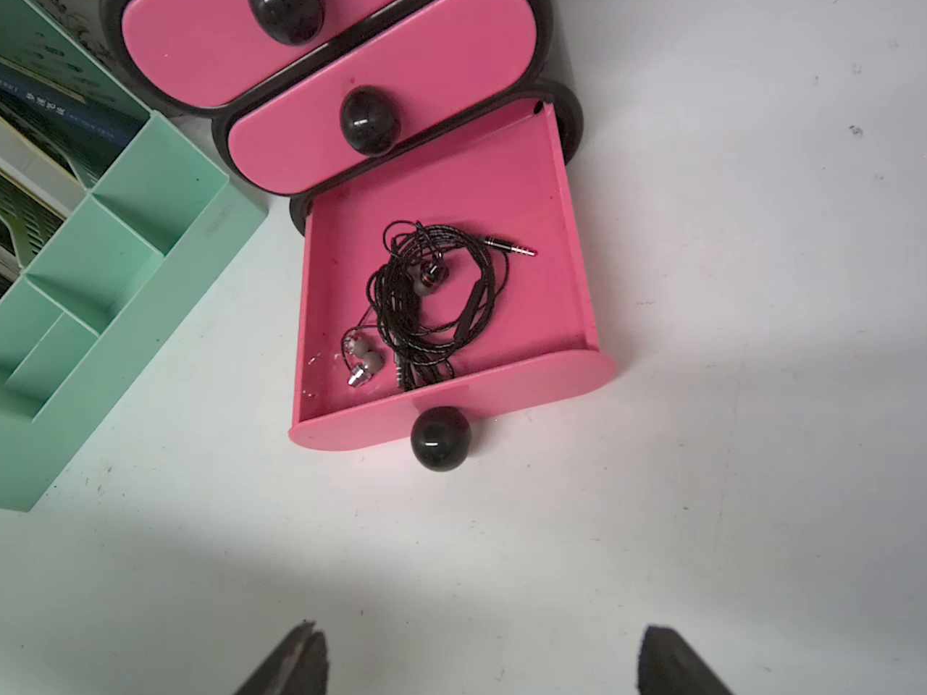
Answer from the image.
the pink drawer at <455, 54> sideways correction (millimetres): left 10
Wrist-cam up/down from the tool axis toward the bottom drawer at <484, 181>: up
end effector lateral offset to the bottom drawer at <484, 181> (millimetres): right 6
jaw tips to the pink drawer at <455, 54> forward along the gripper's axis (millimetres): 216
